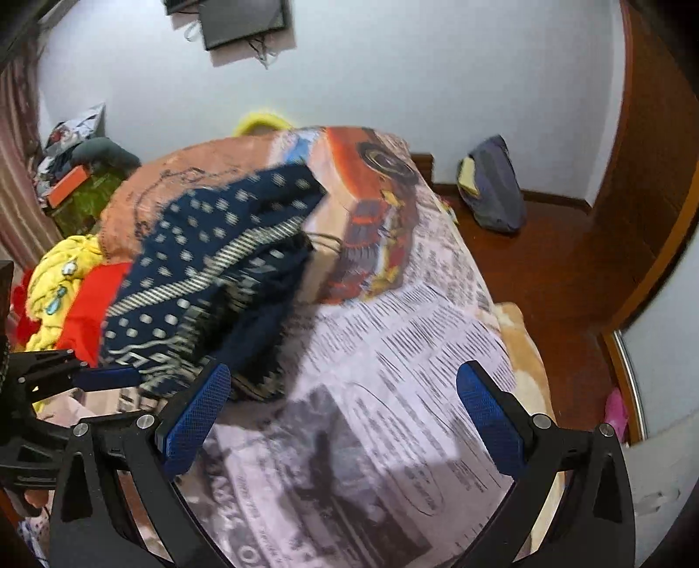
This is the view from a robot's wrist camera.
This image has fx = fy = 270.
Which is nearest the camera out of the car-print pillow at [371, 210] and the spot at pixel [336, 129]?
car-print pillow at [371, 210]
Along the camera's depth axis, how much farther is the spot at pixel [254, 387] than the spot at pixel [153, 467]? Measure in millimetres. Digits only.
167
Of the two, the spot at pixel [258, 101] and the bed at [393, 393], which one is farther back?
spot at pixel [258, 101]
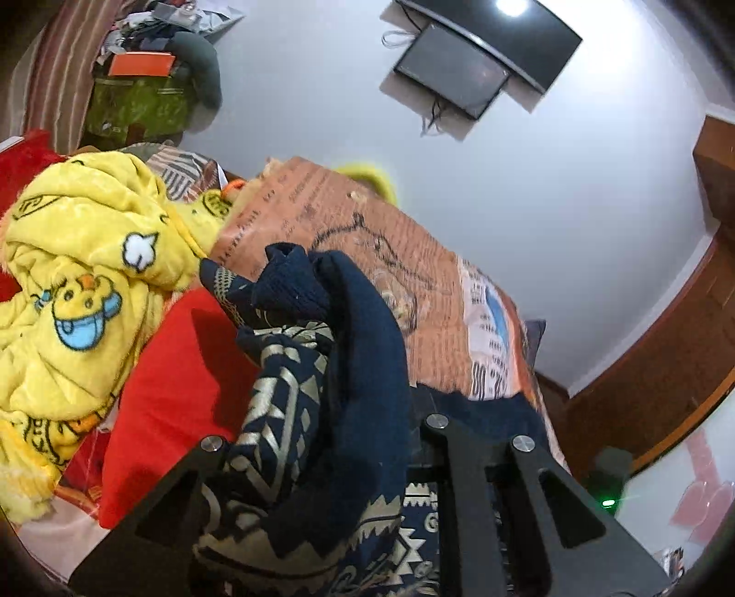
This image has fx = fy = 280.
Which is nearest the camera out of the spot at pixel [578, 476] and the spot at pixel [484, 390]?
spot at pixel [484, 390]
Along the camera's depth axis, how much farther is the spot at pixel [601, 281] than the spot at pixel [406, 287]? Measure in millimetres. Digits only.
796
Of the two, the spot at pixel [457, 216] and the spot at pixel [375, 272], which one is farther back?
spot at pixel [457, 216]
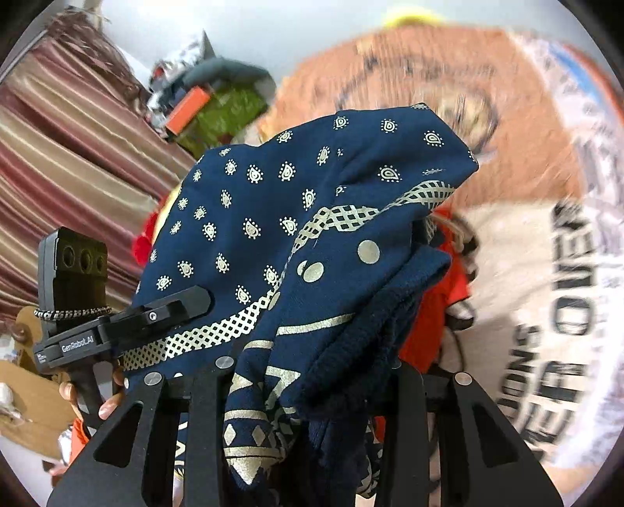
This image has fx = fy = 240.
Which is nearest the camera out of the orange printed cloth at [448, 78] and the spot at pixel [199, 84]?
orange printed cloth at [448, 78]
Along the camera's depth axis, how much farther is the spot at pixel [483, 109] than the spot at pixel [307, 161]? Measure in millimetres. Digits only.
49
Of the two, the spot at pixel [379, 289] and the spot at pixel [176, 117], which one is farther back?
spot at pixel [176, 117]
